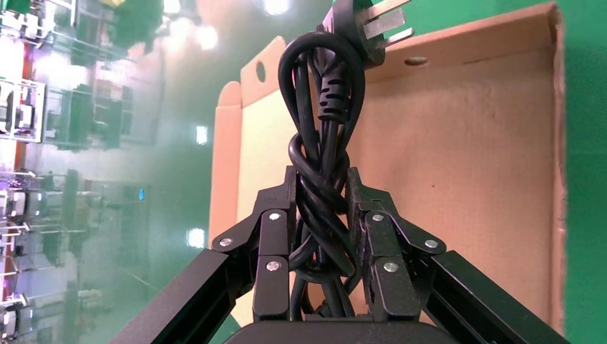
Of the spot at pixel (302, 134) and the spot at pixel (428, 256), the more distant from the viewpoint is the spot at pixel (302, 134).
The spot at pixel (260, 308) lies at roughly 8 centimetres from the camera.
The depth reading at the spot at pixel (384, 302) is 9 centimetres.
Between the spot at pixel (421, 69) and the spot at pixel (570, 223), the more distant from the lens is the spot at pixel (421, 69).
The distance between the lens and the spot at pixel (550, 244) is 21 centimetres.
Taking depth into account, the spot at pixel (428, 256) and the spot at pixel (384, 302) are 3 centimetres apart.
